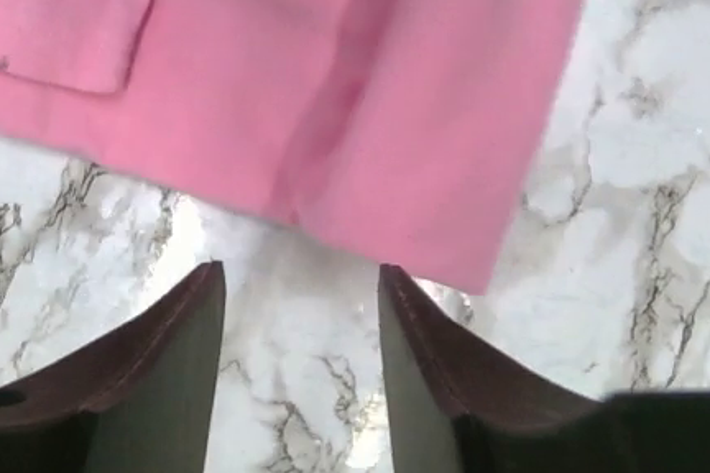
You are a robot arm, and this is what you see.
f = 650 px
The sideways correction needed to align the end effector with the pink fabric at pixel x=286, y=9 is 0.4 in to the left.
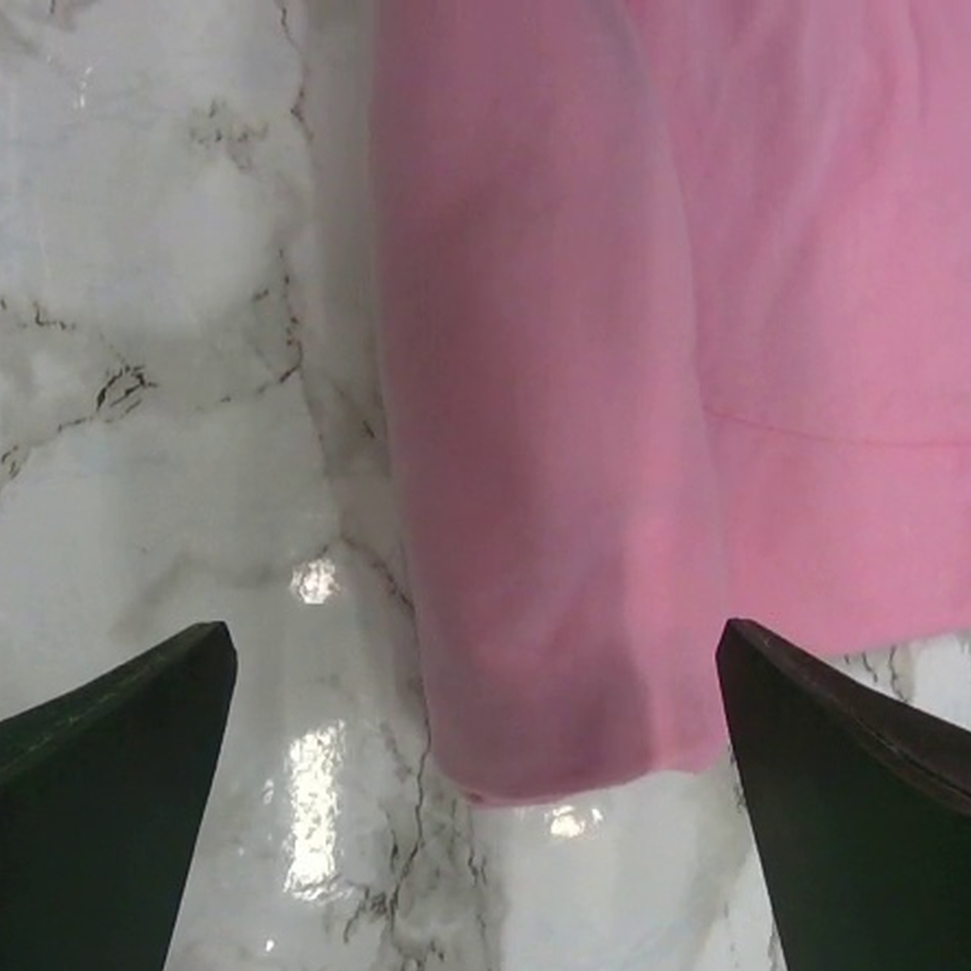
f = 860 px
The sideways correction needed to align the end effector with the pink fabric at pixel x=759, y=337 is 3.1 in to the right.
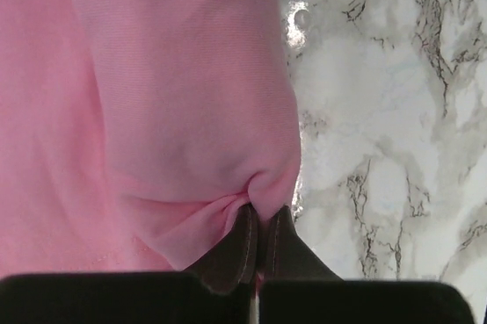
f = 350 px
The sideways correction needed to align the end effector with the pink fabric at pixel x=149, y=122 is 1.6 in to the left.
